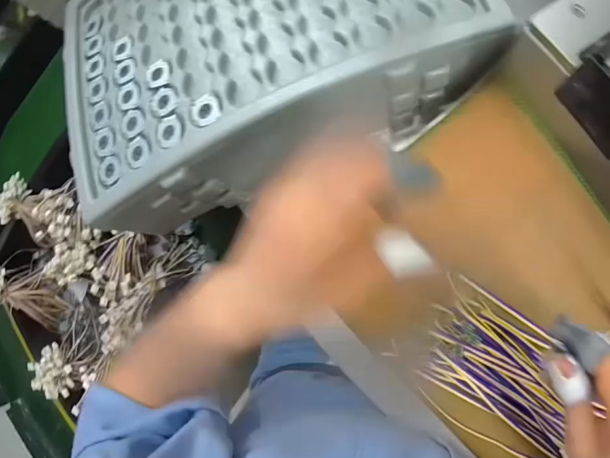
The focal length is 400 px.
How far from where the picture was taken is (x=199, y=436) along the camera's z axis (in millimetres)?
208

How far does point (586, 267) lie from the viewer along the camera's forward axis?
0.946 feet

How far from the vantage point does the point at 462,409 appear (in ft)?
1.019

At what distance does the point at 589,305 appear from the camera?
0.289 meters

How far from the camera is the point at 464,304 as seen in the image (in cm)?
31.0
